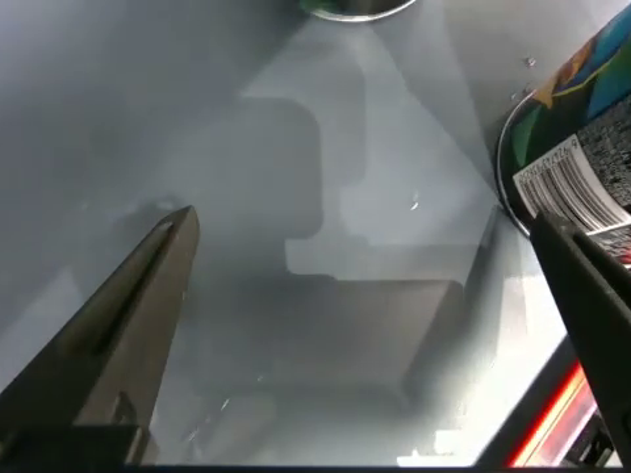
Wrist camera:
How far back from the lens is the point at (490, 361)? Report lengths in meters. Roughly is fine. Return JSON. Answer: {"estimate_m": 0.13}
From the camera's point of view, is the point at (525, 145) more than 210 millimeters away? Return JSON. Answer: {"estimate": false}
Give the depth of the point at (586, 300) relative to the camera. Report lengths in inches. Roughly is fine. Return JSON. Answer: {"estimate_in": 4}
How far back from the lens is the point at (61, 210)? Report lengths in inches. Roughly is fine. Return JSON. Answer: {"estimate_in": 6}
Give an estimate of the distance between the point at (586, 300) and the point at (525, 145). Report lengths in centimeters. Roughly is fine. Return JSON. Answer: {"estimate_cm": 5}
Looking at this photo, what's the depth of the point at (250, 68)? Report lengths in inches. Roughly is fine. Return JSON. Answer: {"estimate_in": 6}
